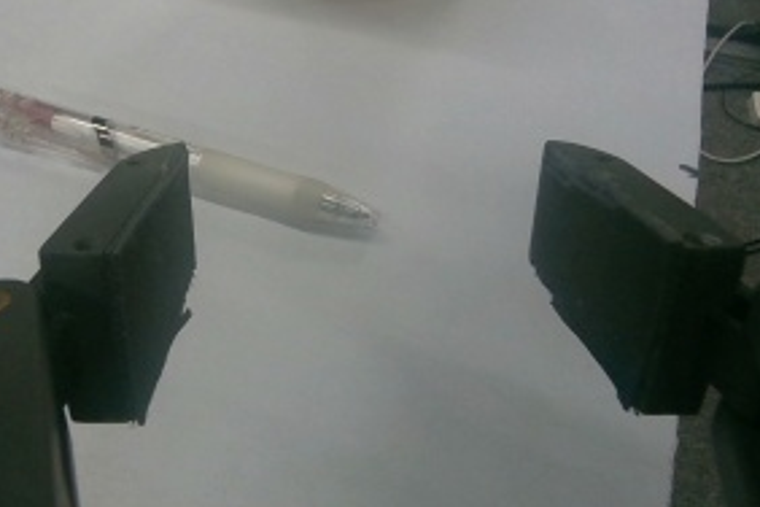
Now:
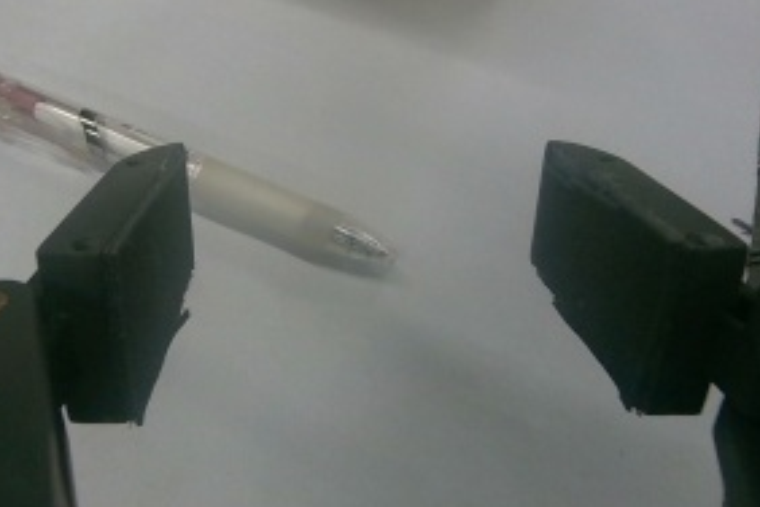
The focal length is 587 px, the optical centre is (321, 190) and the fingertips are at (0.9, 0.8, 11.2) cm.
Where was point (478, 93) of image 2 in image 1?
[448, 83]
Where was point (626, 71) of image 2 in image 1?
[580, 52]
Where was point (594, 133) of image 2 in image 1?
[555, 117]
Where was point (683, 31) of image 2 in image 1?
[628, 10]
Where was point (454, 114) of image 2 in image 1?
[427, 103]
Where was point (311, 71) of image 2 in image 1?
[295, 71]
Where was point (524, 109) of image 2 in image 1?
[490, 95]
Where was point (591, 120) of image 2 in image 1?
[551, 103]
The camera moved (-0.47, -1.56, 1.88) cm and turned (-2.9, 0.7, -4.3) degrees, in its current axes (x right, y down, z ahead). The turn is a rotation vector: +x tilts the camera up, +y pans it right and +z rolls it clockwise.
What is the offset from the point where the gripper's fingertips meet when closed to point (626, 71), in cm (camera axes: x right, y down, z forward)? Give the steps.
Match in image 1: (580, 52)
Lens distortion: small
With the camera's turn undone = (580, 52) rotated by (2.9, -0.7, 4.3) degrees = (585, 41)
Shift in x = 585 - 626 = -41 px
Pixels from centre = 585 - 321 = 264 px
Depth = (focal length * move right - pixels from centre * move ahead) / shift = (587 * (-0.47) - 264 * 1.88) / (-41) = (-275.89 - 496.32) / (-41) = -772.21 / (-41) = 18.8 cm
Right of the camera = (x - centre x) * depth / focal length = (626 - 321) * 18.8 / 587 = 9.8 cm
Down from the camera = (y - centre y) * depth / focal length = (71 - 190) * 18.8 / 587 = -3.8 cm
From the fingertips = (right, down, depth) - fingertips = (9.8, -3.8, 18.8) - (0.9, 0.8, 11.2) = (8.9, -4.6, 7.6) cm
Between the fingers? no
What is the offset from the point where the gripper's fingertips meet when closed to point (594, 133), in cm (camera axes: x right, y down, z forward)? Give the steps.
Match in image 1: (555, 117)
Lens distortion: small
With the camera's turn undone = (555, 117) rotated by (2.9, -0.7, 4.3) degrees = (554, 105)
Shift in x = 554 - 594 = -40 px
Pixels from centre = 554 - 321 = 233 px
Depth = (focal length * move right - pixels from centre * move ahead) / shift = (587 * (-0.47) - 233 * 1.88) / (-40) = (-275.89 - 438.04) / (-40) = -713.93 / (-40) = 17.8 cm
Right of the camera = (x - centre x) * depth / focal length = (594 - 321) * 17.8 / 587 = 8.3 cm
Down from the camera = (y - centre y) * depth / focal length = (133 - 190) * 17.8 / 587 = -1.7 cm
From the fingertips = (right, down, depth) - fingertips = (8.3, -1.7, 17.8) - (0.9, 0.8, 11.2) = (7.4, -2.5, 6.6) cm
Between the fingers? no
